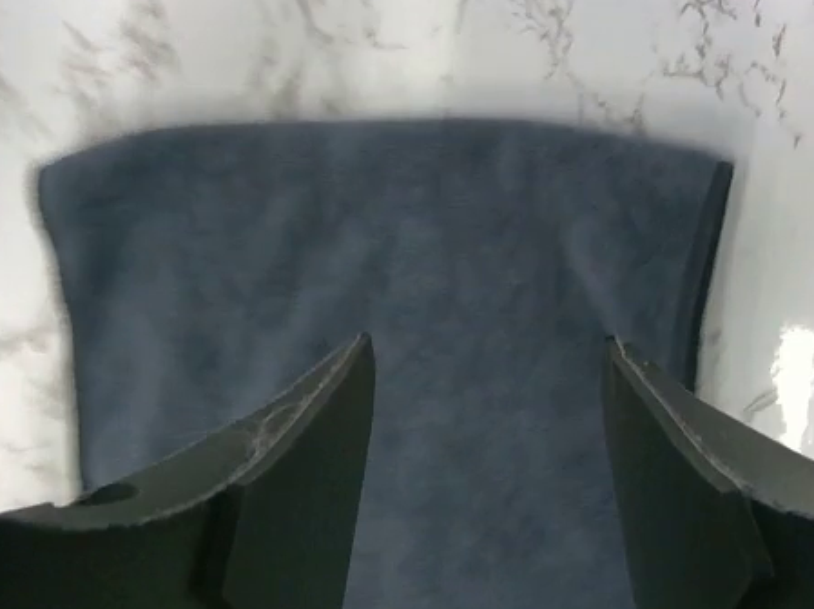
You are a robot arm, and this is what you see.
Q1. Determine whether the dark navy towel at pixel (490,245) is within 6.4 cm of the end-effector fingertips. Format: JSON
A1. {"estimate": false}

